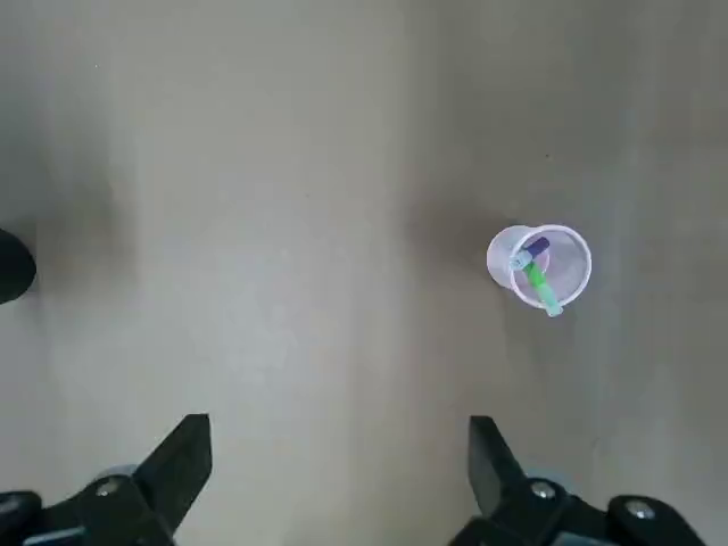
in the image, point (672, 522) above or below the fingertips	Below.
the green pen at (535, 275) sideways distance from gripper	Right by 19 centimeters.
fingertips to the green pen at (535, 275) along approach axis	34 centimeters.
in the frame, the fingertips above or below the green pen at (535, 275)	Below.
